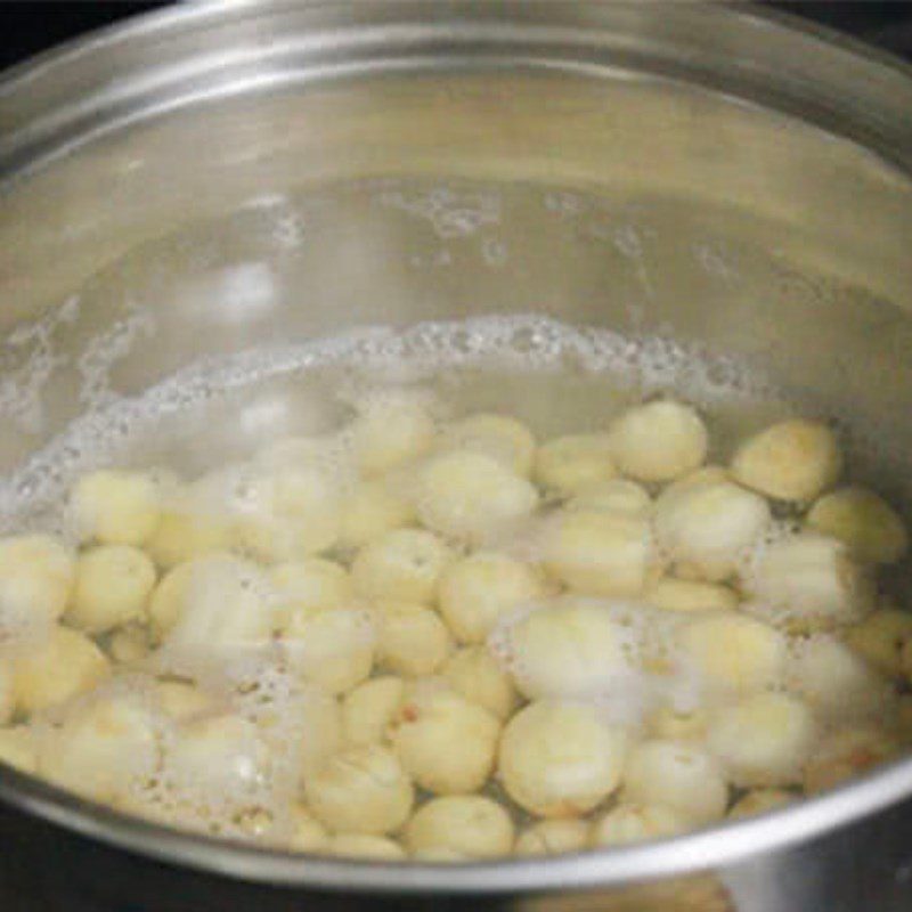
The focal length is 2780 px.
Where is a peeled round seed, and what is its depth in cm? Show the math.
Position in the image: (560, 759)
Endpoints: (499, 757), (623, 762)
Apparent size = √((623 - 499)² + (762 - 757)²) = 124 px
Physical size ≈ 1.5 cm
Depth = focal length × physical size / apparent size = 2780 × 1.5 / 124 = 33.6 cm
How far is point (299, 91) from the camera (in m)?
0.390
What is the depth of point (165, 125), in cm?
38.5
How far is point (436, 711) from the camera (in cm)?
35.3
